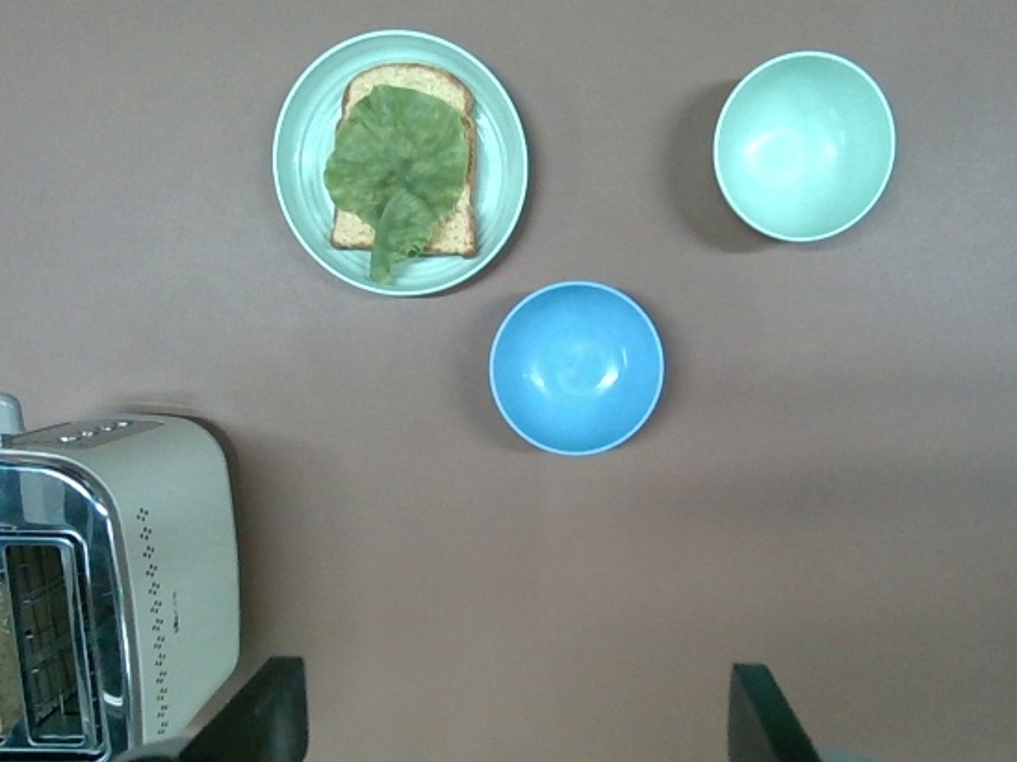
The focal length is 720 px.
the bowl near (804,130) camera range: 56.6 cm.
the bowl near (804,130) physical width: 13.3 cm.
